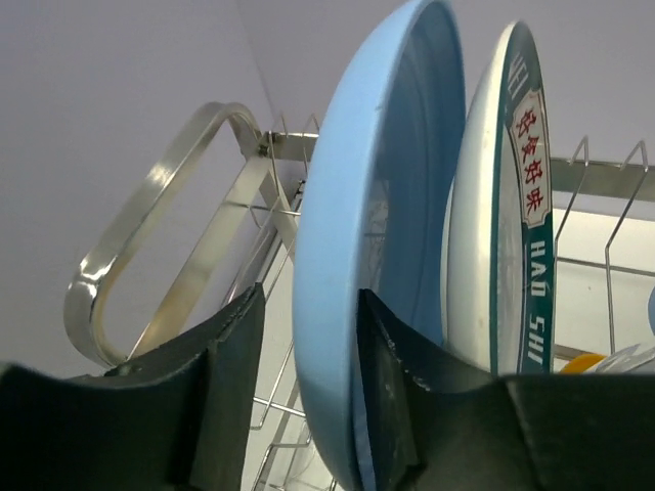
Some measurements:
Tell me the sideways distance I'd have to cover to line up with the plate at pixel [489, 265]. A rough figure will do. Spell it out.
Right: forty-two millimetres.
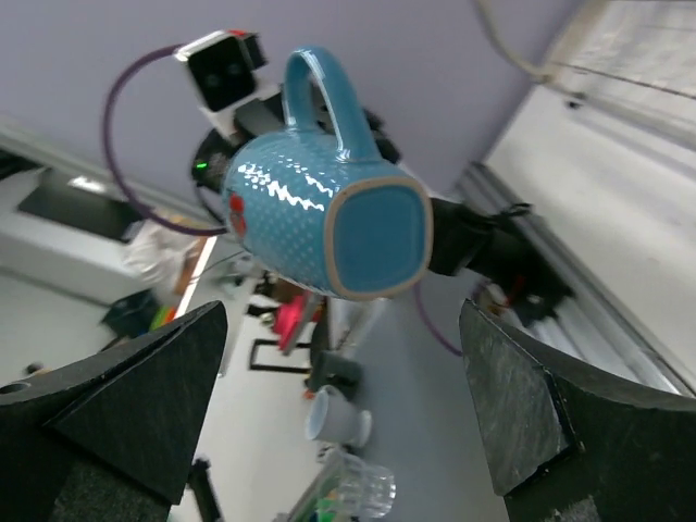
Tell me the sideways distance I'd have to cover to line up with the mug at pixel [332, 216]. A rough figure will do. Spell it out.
Left: four millimetres.
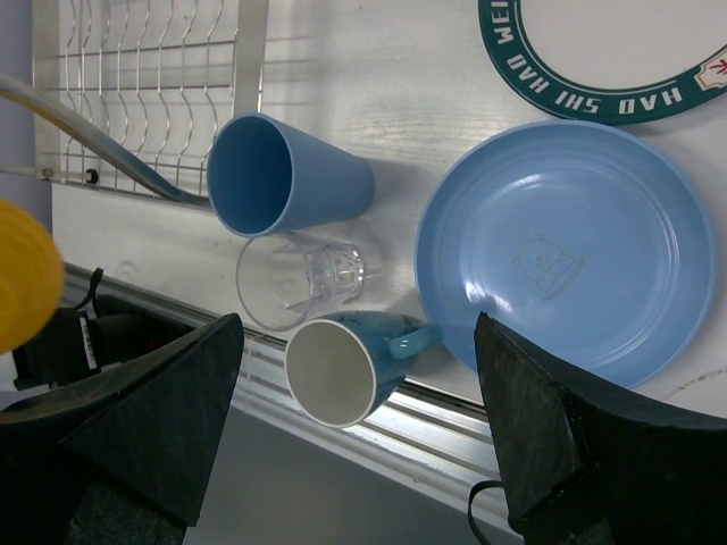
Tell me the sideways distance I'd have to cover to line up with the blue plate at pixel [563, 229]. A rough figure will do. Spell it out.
Right: one hundred forty-four millimetres.
